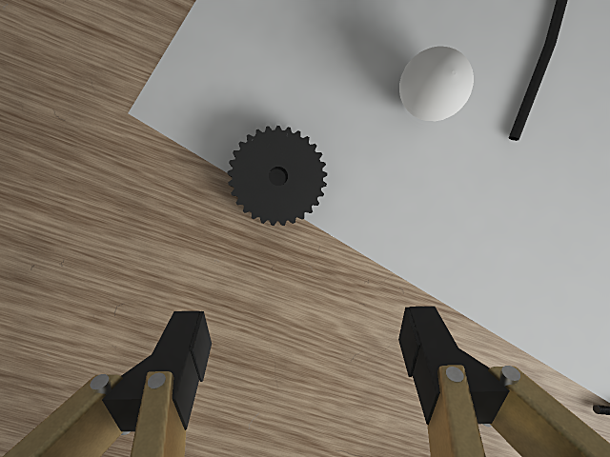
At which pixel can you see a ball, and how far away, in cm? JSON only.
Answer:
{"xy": [436, 83], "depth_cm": 19.1}

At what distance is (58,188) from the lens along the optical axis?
0.204 metres

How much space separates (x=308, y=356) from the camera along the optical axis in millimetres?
231

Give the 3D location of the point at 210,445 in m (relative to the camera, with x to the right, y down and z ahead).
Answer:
(-0.059, 0.134, 0.226)

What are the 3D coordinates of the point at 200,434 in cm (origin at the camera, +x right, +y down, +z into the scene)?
(-6.4, 12.7, 22.5)

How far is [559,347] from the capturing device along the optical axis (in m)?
0.254

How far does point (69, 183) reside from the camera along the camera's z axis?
0.673ft

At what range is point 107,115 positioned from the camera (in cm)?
20.5

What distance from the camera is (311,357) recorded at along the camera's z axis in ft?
0.758

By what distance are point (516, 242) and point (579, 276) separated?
55 millimetres

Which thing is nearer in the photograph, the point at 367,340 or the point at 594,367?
the point at 367,340

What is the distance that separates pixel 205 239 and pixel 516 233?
0.663 feet

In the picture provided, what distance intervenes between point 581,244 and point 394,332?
145 millimetres

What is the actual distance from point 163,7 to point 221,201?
11.3cm

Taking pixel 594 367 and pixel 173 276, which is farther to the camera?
pixel 594 367

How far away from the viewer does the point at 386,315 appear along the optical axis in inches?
9.29

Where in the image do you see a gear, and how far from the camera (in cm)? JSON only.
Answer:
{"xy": [286, 158], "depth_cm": 20.4}

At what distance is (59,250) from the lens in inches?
8.14
